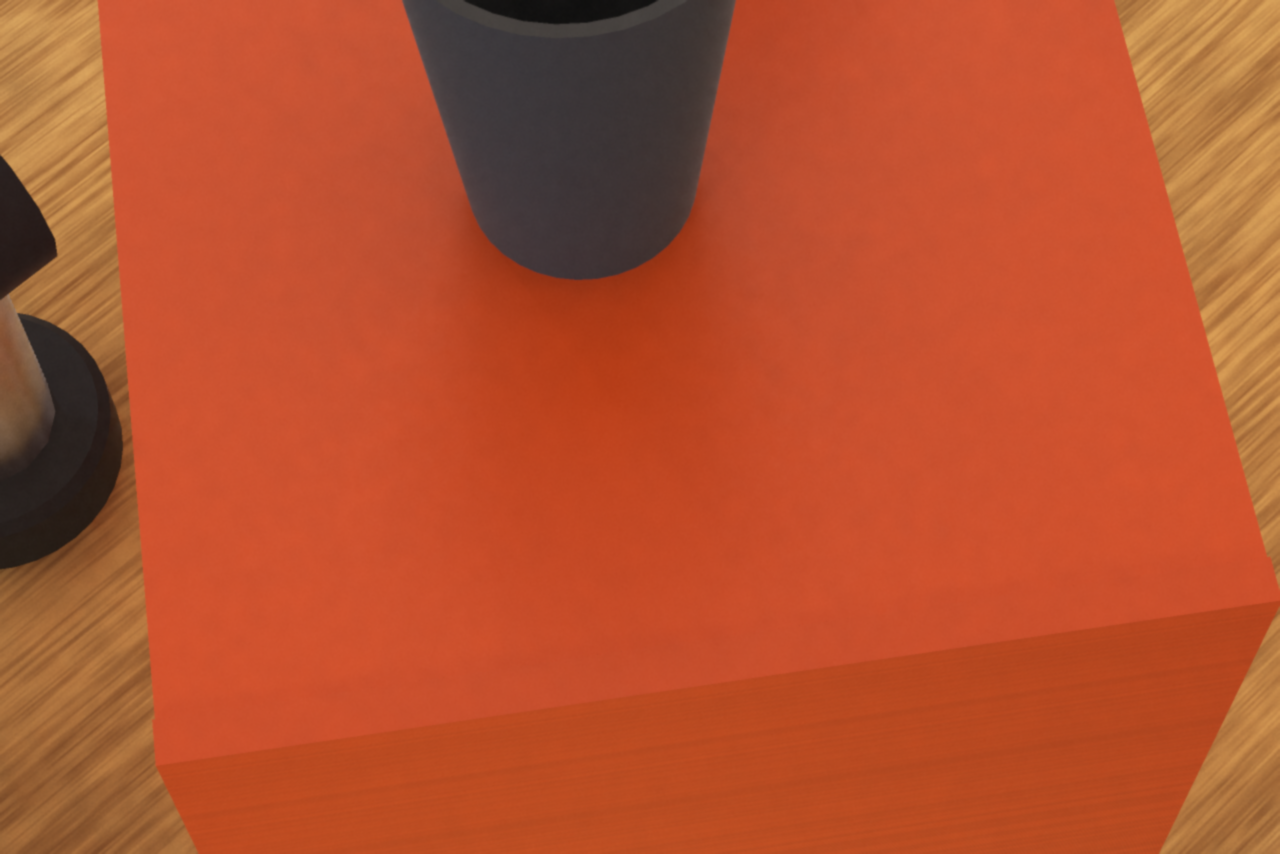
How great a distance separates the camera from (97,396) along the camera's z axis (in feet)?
3.529

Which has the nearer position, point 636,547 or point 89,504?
point 636,547

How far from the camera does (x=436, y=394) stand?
0.602m

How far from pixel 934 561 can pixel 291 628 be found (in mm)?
133

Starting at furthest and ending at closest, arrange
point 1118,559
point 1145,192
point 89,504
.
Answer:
point 89,504 > point 1145,192 > point 1118,559

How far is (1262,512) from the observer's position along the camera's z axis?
1.086m

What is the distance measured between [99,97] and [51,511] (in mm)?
207

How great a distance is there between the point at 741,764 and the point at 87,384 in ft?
1.720

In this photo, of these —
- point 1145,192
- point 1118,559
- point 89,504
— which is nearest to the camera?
point 1118,559

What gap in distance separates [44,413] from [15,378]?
42 millimetres

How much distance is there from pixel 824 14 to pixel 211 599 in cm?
19.4

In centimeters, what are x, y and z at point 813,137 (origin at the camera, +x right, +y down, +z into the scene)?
(3.9, -6.4, 62.9)

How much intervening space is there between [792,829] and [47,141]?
0.616m

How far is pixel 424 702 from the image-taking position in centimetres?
57.0

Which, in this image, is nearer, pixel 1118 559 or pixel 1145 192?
pixel 1118 559

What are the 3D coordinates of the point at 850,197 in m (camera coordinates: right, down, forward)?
(0.046, -0.051, 0.622)

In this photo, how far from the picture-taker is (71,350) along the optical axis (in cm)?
108.5

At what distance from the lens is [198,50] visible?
2.106 ft

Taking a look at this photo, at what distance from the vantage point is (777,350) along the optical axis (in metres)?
0.605

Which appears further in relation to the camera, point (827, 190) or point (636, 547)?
point (827, 190)

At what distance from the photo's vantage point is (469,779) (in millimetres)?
599

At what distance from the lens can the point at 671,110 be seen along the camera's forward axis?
0.554 m

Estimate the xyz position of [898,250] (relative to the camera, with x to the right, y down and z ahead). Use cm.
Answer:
(5.6, -3.8, 61.6)
